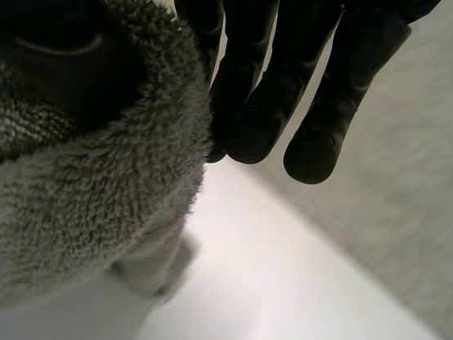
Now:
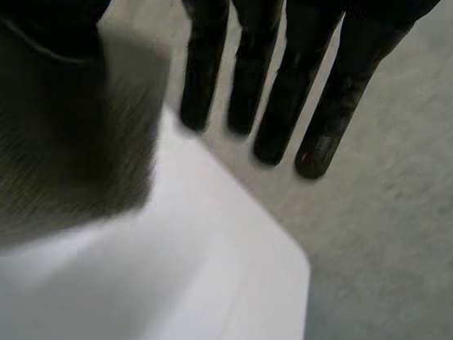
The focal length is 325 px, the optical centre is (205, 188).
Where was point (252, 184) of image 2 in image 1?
[371, 265]
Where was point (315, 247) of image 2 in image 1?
out of view
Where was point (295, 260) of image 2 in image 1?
out of view
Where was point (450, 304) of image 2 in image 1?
out of view
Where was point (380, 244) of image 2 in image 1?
out of view
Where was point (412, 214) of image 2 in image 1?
out of view
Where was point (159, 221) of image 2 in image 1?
[302, 301]
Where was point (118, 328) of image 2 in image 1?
out of view
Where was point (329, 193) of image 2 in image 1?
out of view
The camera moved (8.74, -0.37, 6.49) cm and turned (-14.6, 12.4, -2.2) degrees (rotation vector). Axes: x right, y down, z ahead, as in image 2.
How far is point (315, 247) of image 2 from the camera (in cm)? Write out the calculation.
In image 1: out of view, so can't triangulate
Estimated depth ~ 67.1 cm
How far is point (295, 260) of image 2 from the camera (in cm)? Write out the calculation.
In image 1: out of view, so can't triangulate
Estimated depth ~ 62.6 cm
